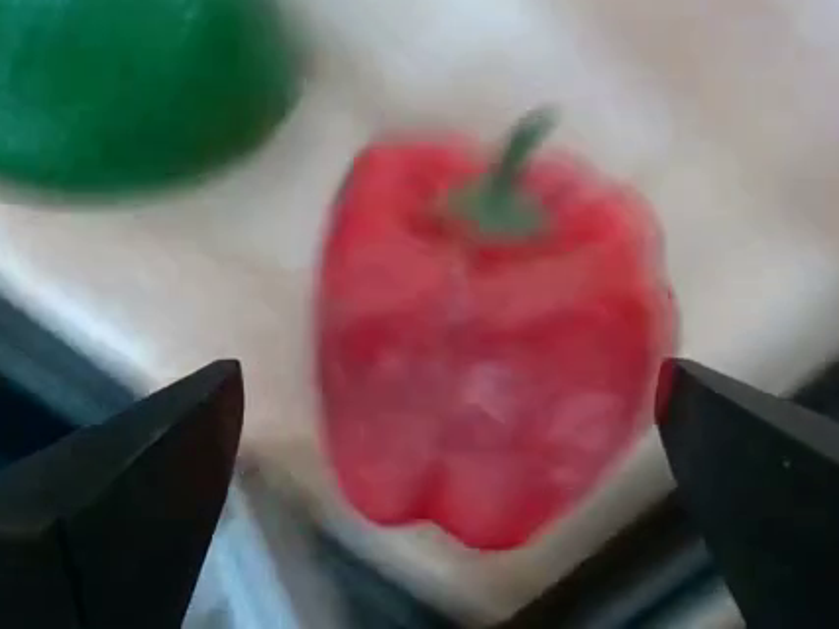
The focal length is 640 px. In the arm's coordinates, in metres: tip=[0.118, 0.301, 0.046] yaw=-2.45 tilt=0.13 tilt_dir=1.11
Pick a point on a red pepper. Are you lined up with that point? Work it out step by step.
Red pepper: at (488, 358)
Spot straight below the gripper: (455, 388)
Offset right in the image ~ 0.005 m
Offset up in the image ~ 0.006 m
Image right, in the arm's axes = (cos(yaw), sin(yaw)) = (cos(-2.45), sin(-2.45)) = (-0.770, -0.638)
Image up, in the arm's axes = (-sin(yaw), cos(yaw)) = (0.638, -0.770)
Move = offset right * image right + offset up * image up = 0.005 * (-0.770, -0.638) + 0.006 * (0.638, -0.770) = (0.000, -0.008) m
Target = tip + move = (0.118, 0.301) + (0.000, -0.008) = (0.118, 0.293) m
Length of the move = sqrt(0.000**2 + (-0.008)**2) = 0.008 m
Lined up (within 0.02 m)? 0.008 < 0.02, so yes
